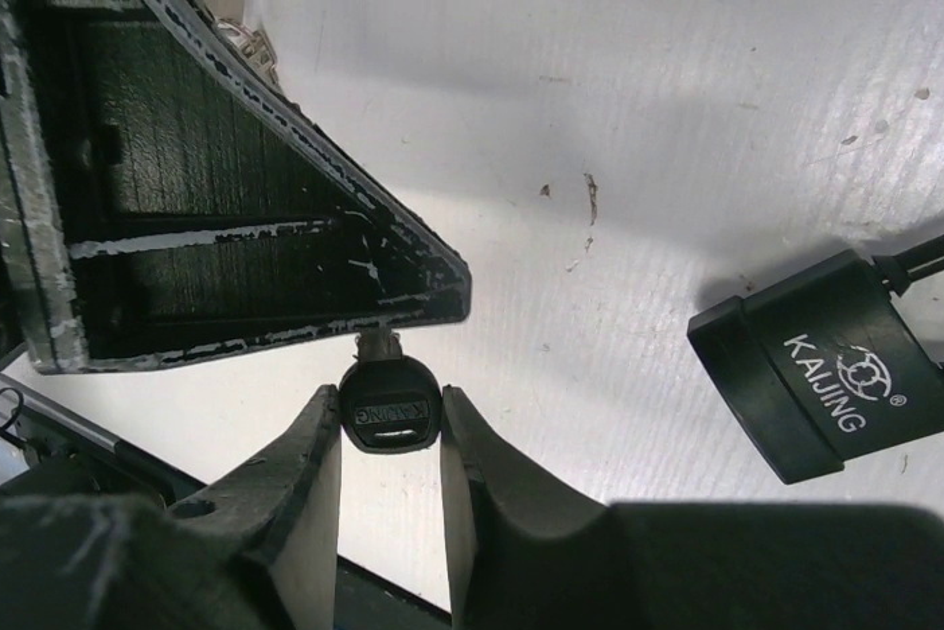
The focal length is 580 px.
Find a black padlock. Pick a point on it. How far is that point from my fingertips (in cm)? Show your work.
Where the fingertips would meet: at (391, 389), depth ≈ 14.9 cm
Black padlock: at (837, 391), depth ≈ 15.6 cm
Ahead = object depth - fingertip depth = 15.6 - 14.9 = 0.7 cm
Right of the fingertips ≈ 12.3 cm
Down from the fingertips ≈ 0.2 cm
Straight-line distance = √(ahead² + right² + down²) = √(0.7² + 12.3² + 0.2²) = 12.3 cm
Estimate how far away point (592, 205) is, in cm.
19.9
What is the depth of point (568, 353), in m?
0.224
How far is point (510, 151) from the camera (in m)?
0.207
